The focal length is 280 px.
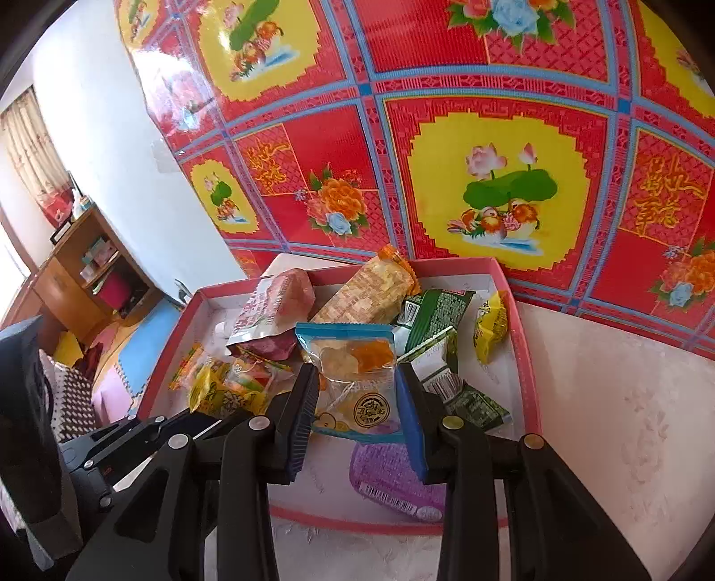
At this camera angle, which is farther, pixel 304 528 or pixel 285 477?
pixel 304 528

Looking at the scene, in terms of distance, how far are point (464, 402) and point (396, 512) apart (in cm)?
7.2

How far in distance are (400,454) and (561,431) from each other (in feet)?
0.342

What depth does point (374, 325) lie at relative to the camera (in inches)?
5.10

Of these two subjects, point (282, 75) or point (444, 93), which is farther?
point (282, 75)

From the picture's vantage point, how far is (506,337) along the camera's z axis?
15.9 centimetres

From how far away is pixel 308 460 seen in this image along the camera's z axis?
148 millimetres

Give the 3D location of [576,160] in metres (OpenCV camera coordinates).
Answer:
(0.116, -0.074, 0.097)

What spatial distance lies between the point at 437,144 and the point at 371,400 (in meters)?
0.142

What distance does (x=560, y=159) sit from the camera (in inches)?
4.07

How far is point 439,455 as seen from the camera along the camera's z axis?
0.066 meters

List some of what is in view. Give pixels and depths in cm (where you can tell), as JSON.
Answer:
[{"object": "yellow candy", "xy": [492, 322], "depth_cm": 15.3}, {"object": "clear blue-edged snack packet", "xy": [358, 380]}, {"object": "tray", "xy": [523, 358], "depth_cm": 13.0}, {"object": "purple jelly cup", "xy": [393, 483], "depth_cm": 10.7}, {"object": "table", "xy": [626, 425]}]

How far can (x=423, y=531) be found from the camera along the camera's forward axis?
88mm

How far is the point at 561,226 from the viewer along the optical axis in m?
0.131

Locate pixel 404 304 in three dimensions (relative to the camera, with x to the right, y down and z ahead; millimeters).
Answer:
(29, 3, 173)

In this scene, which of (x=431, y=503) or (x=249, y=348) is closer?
(x=431, y=503)

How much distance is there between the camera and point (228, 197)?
10.82 inches

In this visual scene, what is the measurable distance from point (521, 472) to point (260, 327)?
16.9cm
